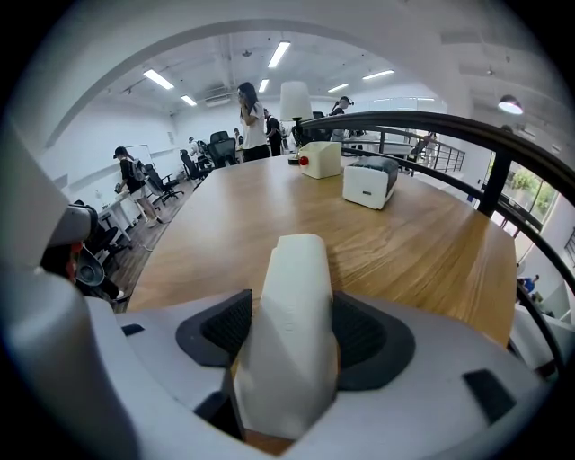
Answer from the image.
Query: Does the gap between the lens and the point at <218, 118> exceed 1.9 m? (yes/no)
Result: Yes.
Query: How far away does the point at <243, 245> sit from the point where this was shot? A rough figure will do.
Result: 0.20 m.
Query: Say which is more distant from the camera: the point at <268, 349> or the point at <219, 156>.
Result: The point at <219, 156>.
